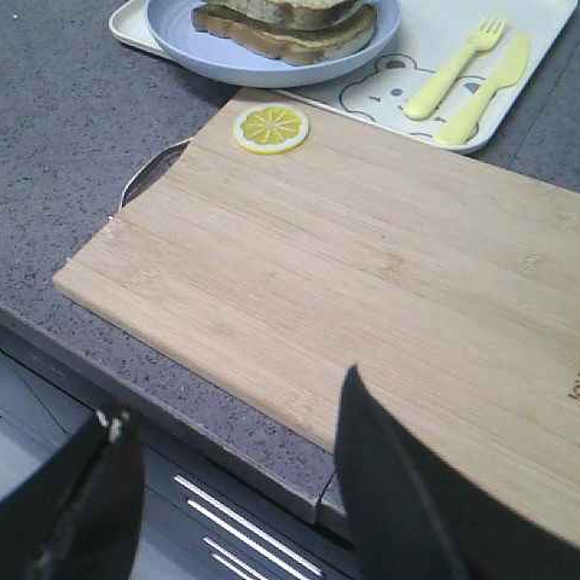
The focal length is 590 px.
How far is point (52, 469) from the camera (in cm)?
8.6
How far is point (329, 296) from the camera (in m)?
0.368
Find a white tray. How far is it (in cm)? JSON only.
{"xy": [370, 93], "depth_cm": 50.2}
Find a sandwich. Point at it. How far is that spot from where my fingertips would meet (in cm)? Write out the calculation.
Where the fingertips would meet: at (238, 439), depth ≈ 11.7 cm
Sandwich: at (301, 33), depth ≈ 50.0 cm
Ahead = object depth - fingertip depth = 50.0 - 11.7 = 38.3 cm
Right of the fingertips ≈ 6.2 cm
Down from the fingertips ≈ -23.5 cm
Total distance = sqrt(ahead^2 + right^2 + down^2) = sqrt(38.3^2 + 6.2^2 + (-23.5)^2) = 45.4 cm
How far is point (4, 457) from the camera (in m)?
1.222
